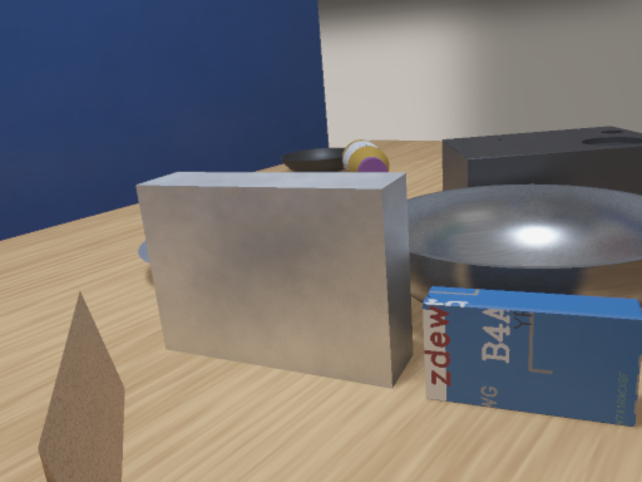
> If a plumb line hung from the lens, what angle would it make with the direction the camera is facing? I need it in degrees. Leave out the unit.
73
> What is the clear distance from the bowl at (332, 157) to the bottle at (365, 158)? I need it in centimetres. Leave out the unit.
1.1
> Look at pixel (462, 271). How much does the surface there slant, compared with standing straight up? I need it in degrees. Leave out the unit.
1
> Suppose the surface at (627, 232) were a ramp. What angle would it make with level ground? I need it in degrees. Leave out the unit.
61
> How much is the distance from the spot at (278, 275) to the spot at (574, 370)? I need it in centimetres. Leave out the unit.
12.7
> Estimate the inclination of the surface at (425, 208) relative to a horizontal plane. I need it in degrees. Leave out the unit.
84
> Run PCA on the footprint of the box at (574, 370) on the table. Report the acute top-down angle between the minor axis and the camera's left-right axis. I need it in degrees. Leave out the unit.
67
